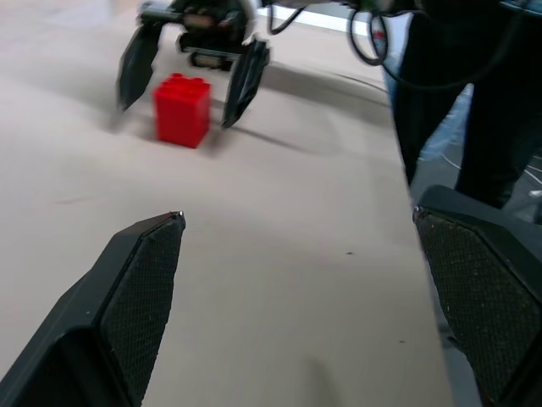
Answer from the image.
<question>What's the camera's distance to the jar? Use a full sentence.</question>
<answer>There isn't a jar in this view.</answer>
<question>Along the viewing direction, how far away is the red cube? Use a full sentence.</question>
<answer>The red cube lies at roughly 220 millimeters from the camera.</answer>
<question>How far from the camera would you say the point at x=294, y=180 is? Use a full sentence.</question>
<answer>Relative to the camera, the point at x=294, y=180 sits at a depth of 227 millimeters.</answer>
<question>I'd like the distance from the camera to the point at x=94, y=125. Use a full sentence.</question>
<answer>Measured from the camera, the point at x=94, y=125 is 242 millimeters away.</answer>
